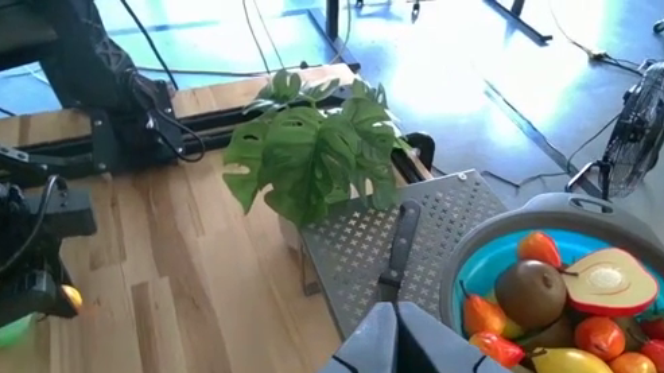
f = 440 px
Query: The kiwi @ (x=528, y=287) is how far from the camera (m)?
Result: 0.311 metres
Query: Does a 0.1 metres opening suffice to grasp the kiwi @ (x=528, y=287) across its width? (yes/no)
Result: yes
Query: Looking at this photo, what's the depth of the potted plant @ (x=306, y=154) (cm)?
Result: 39.8 centimetres
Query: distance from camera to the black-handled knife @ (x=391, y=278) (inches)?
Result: 15.2 inches
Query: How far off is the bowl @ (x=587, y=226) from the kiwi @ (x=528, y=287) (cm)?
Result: 8.5 centimetres
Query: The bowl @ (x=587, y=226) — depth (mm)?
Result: 348 millimetres
